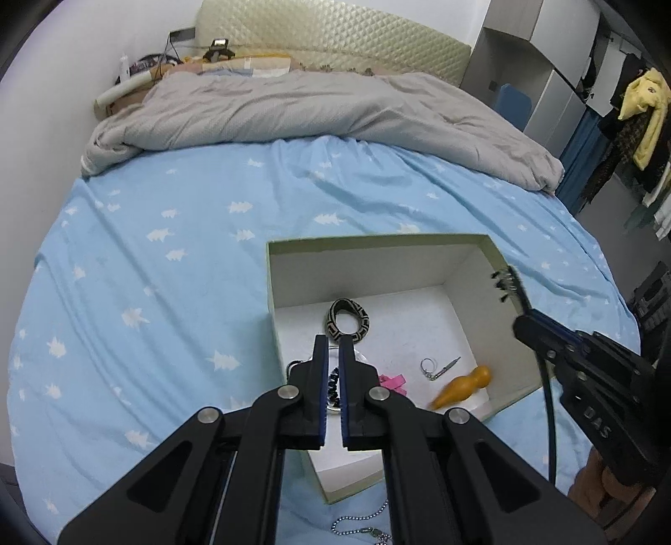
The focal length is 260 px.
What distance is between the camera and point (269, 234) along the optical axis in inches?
12.97

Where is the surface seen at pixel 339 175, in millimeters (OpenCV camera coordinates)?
(12, -179, 437)

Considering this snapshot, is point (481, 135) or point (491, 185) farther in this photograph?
point (481, 135)

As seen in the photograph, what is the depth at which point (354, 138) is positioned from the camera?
0.548 meters

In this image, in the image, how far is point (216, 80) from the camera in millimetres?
634

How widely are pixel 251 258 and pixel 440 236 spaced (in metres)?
0.216

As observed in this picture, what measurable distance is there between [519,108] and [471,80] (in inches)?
17.28

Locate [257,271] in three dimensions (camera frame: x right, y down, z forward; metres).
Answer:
(-0.088, -0.006, 0.294)

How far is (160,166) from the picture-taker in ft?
1.282

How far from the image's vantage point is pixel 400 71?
1208 mm

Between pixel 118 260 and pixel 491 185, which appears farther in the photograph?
pixel 491 185

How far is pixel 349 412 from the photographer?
0.071m

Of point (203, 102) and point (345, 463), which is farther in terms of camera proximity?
point (203, 102)

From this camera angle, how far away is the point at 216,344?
0.765ft

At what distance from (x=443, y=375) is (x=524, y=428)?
0.516ft

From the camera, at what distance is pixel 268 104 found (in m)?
0.455

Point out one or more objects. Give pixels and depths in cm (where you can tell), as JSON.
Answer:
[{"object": "pin", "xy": [449, 365], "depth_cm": 26.9}, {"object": "grey duvet", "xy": [318, 112], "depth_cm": 48.2}, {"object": "blue tree-print bedsheet", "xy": [167, 268], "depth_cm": 27.2}, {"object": "padded headboard", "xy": [336, 37]}, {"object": "black-and-cream patterned bangle", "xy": [347, 322]}, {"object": "ball chain", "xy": [361, 520]}]

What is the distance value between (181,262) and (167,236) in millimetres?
61
